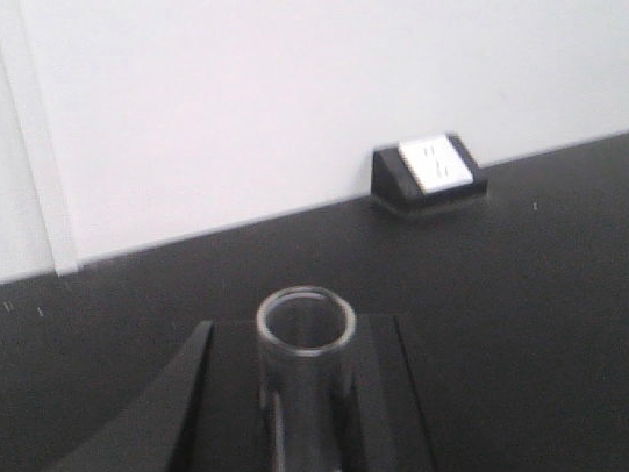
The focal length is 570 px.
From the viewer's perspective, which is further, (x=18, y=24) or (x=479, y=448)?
(x=18, y=24)

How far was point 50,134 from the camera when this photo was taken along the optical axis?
23.93 inches

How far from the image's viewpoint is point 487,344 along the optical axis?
1.801 ft

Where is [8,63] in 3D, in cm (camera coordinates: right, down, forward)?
(-30.1, -17.0, 55.8)

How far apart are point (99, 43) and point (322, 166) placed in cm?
32.9

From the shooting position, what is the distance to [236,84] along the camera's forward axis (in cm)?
68.6

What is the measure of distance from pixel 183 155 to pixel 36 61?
187mm

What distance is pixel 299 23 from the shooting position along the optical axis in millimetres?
693

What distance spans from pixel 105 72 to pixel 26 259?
0.756 ft

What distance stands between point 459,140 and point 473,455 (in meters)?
0.823

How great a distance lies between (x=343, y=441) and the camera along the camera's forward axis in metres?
0.092

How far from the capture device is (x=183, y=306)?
1.981ft

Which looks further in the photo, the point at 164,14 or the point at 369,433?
the point at 164,14

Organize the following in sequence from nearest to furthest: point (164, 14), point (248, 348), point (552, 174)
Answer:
point (248, 348) < point (164, 14) < point (552, 174)

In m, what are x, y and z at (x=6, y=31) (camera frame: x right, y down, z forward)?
(-0.297, -0.197, 0.546)

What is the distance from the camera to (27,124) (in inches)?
23.22

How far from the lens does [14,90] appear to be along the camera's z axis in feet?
1.872

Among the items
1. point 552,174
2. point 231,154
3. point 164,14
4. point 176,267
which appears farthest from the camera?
point 552,174

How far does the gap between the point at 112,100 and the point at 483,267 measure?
0.458 meters

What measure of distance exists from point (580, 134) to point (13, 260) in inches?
36.29

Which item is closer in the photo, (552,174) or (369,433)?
(369,433)

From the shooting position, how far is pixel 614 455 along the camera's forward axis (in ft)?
1.436

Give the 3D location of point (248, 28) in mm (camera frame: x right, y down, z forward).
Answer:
(-77, -243, 665)
